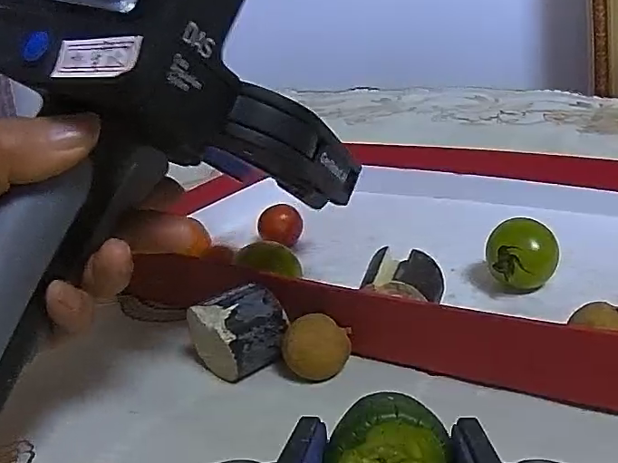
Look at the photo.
Trimming the picture strip by strip from its top, does the red tomato at pixel (282,222) survive longer than the small brown fruit at pixel (316,345)? No.
If a depth image from this camera shows near things brighter, would the red tomato at pixel (282,222) appear brighter than the small brown fruit at pixel (316,345)? No.
Would the small brown fruit at pixel (316,345) need a longer hook than the red tomato at pixel (282,222) to pull it in to the camera? No.
